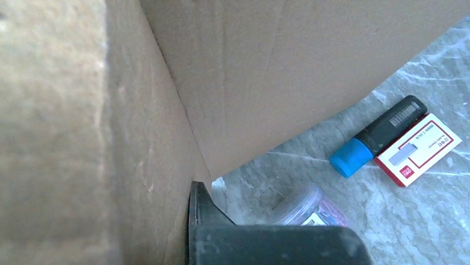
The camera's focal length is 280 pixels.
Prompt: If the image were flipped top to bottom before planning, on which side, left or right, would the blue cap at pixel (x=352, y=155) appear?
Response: Right.

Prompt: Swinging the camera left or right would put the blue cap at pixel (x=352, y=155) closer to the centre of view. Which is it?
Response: Right.

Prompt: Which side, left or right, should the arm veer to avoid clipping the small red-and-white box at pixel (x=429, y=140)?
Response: Left.

